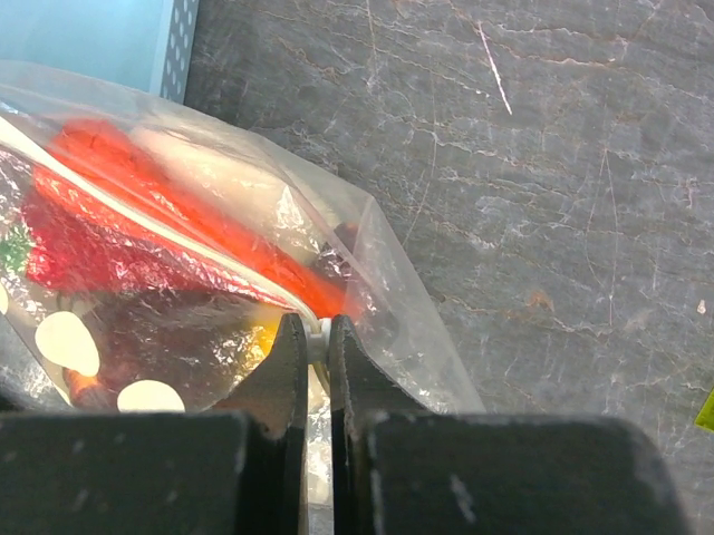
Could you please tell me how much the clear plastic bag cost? I can't tell what the bag cost from this photo.
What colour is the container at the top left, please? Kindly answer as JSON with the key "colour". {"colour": "light blue"}
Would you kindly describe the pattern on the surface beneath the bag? It has a stone-like pattern of thin, irregular veins, with some scratches.
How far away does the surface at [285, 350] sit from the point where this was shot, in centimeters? 11.0 cm
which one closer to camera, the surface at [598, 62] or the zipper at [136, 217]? the zipper at [136, 217]
